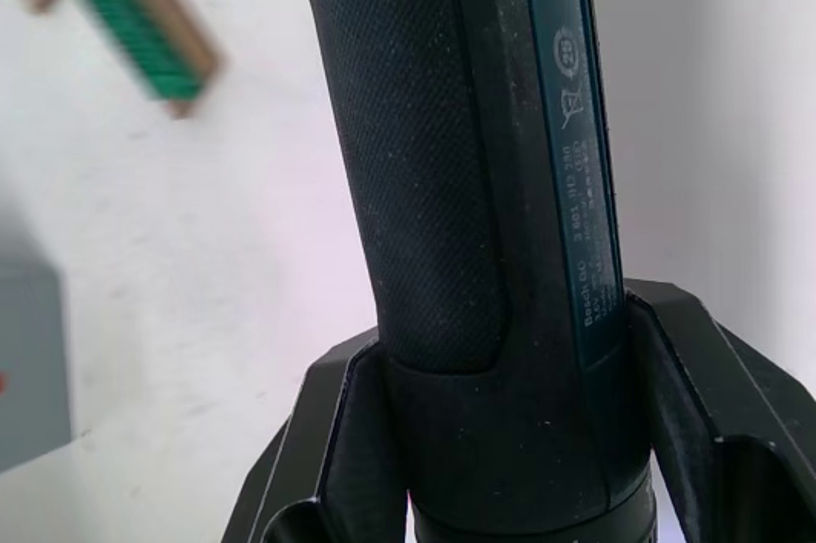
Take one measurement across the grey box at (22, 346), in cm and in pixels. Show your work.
Real span ≈ 8.0 cm
Edge pixels: (22, 259), (22, 462)
Apparent span = 462 - 259 = 203 px
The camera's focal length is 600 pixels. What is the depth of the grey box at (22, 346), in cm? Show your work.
Depth = focal length * real span / apparent span = 600 * 8.0 / 203 = 23.6 cm
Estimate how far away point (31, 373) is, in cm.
22.6
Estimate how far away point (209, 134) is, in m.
0.183
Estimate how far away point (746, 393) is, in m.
0.063
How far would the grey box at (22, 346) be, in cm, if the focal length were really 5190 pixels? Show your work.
Depth = focal length * real span / apparent span = 5190 * 8.0 / 203 = 204.5 cm
